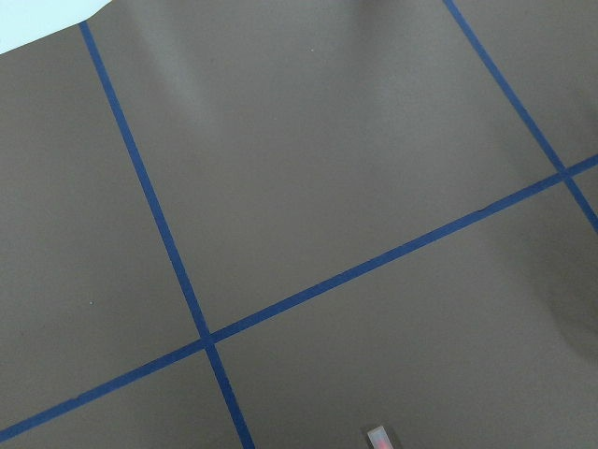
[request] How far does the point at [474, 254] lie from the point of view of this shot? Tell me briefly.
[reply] From where the picture was taken, the point at [474, 254] is about 43.5 centimetres away.
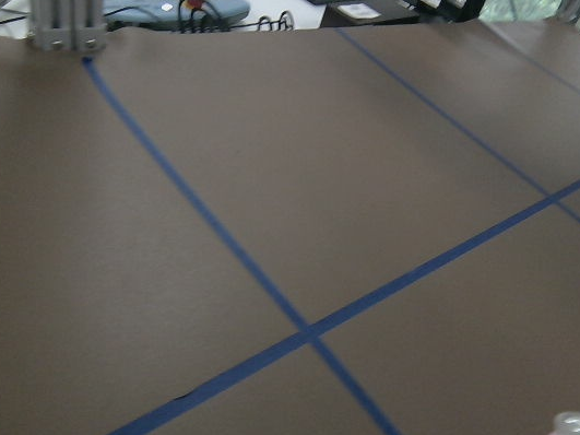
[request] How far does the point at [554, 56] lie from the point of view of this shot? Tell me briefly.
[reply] From where the picture was taken, the point at [554, 56] is about 107.3 centimetres away.
